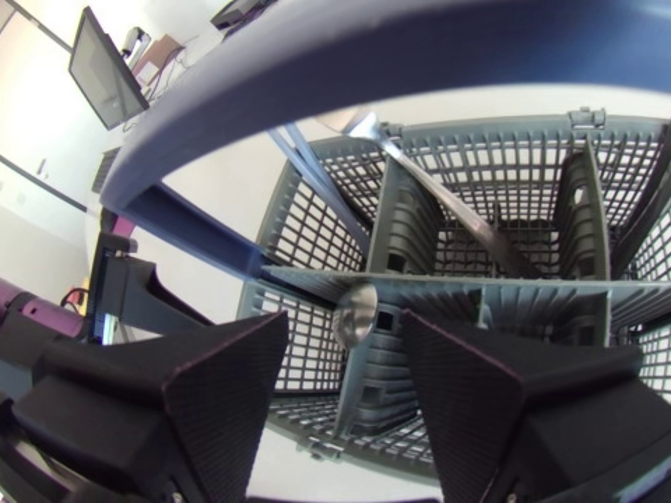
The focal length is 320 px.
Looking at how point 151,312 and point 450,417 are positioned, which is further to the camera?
point 151,312

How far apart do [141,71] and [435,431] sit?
2.380 m

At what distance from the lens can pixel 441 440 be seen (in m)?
0.082

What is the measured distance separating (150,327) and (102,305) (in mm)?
31

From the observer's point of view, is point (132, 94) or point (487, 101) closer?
point (487, 101)

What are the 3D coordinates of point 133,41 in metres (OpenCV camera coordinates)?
(-0.843, -0.839, 0.887)

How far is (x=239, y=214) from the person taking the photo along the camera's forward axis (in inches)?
14.84

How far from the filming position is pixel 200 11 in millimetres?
1092

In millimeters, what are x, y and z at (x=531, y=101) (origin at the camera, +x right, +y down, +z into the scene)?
(183, -139, 231)

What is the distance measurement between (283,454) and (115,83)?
0.986 metres

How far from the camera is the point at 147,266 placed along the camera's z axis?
154mm

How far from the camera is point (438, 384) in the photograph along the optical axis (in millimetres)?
87

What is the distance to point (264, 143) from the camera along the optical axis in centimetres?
40.7

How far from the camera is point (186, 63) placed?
0.914 meters

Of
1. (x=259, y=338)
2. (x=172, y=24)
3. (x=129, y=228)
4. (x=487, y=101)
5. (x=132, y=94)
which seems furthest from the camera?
(x=172, y=24)

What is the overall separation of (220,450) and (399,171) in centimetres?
13.9

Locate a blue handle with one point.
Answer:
(404, 63)

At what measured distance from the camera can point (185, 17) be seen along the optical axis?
1195mm
